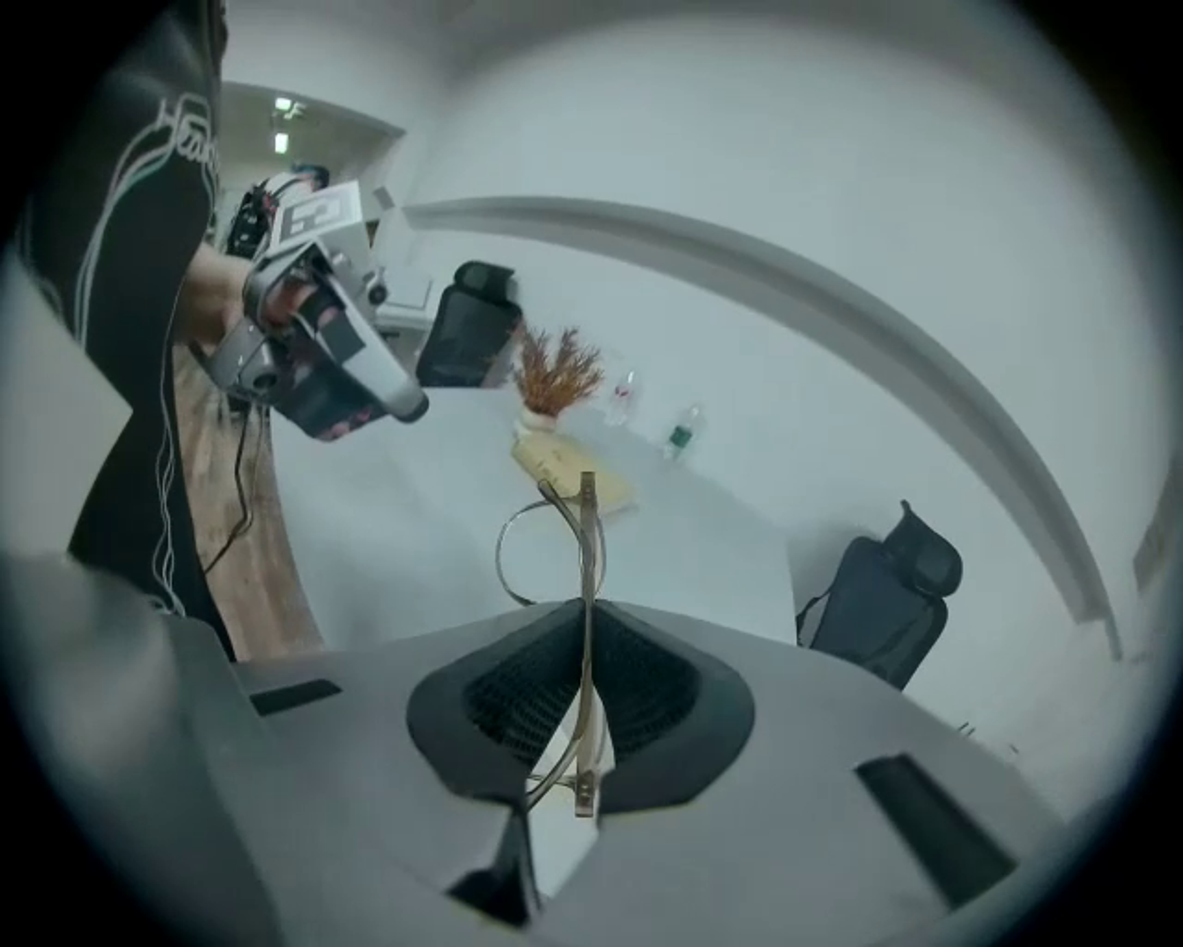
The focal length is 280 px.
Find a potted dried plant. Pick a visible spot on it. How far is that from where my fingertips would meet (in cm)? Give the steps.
Where the fingertips would meet: pixel (573, 599), depth: about 10.7 cm
Potted dried plant: pixel (551, 383), depth: about 54.8 cm
Forward = object depth - fingertip depth = 54.8 - 10.7 = 44.1 cm
Right of the fingertips: about -7.2 cm
Down from the fingertips: about -22.2 cm
Straight-line distance = sqrt(forward^2 + right^2 + down^2) = sqrt(44.1^2 + (-7.2)^2 + (-22.2)^2) = 49.9 cm
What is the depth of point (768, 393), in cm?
79.6
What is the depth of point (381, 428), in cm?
45.1
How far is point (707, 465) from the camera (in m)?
0.947
